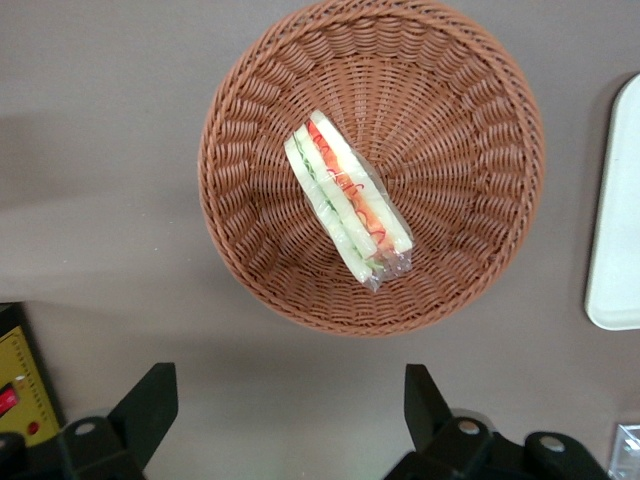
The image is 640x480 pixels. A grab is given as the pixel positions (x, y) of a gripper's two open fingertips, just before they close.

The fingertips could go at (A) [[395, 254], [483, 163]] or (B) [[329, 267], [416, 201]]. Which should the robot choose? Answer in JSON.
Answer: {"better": "B", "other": "finger_hits_object"}

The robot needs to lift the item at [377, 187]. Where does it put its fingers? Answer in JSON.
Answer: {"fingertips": [[329, 252], [403, 190]]}

